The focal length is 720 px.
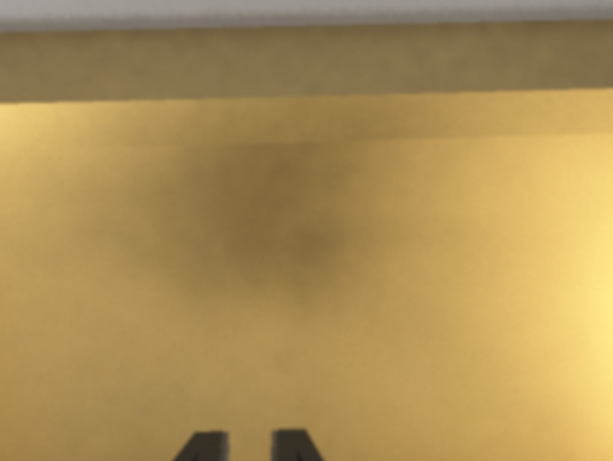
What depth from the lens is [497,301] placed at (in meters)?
0.145

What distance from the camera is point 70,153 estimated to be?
0.422 ft

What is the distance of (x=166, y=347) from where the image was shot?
5.82 inches

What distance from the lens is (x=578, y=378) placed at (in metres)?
0.154

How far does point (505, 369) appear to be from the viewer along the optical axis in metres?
0.153

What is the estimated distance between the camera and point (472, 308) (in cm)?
14.6

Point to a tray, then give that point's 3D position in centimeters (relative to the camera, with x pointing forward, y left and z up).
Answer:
(330, 279), at (14.2, -0.5, -0.9)

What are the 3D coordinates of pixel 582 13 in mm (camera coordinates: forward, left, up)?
(122, -48, 37)

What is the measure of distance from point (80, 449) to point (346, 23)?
0.106 metres

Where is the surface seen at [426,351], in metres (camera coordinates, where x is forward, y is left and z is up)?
(0.150, -0.025, -0.025)

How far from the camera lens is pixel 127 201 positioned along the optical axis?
133 mm

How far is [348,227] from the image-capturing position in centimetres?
13.7
